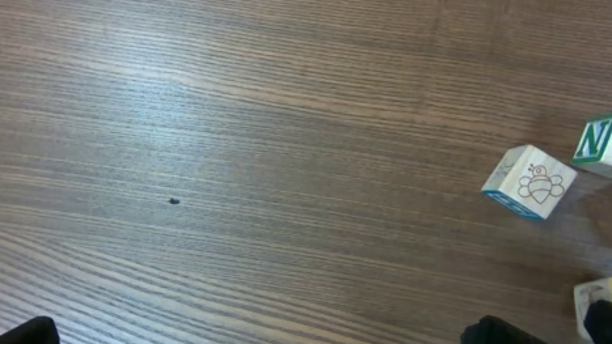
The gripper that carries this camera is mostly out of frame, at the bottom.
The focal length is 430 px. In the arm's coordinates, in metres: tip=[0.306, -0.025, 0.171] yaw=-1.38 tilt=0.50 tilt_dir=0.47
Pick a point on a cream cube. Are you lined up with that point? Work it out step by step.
Cream cube: at (528, 181)
Going straight down, the gripper lands at: (310, 248)
Gap right in the picture: about 0.119 m
Gap up in the picture: about 0.042 m
Picture right, in the arm's axes = (cos(yaw), sin(yaw)) = (cos(-1.38), sin(-1.38)) = (0.190, -0.982)
Picture up, in the arm's axes = (-sin(yaw), cos(yaw)) = (0.982, 0.190)
Move = gap right * picture right + gap up * picture up = 0.119 * (0.190, -0.982) + 0.042 * (0.982, 0.190) = (0.064, -0.109) m
Target = tip + move = (0.306, -0.025) + (0.064, -0.109) = (0.370, -0.134) m
Distance to move = sqrt(0.064^2 + (-0.109)^2) = 0.126 m
Lined up (within 0.02 m)? 0.126 >= 0.02, so no
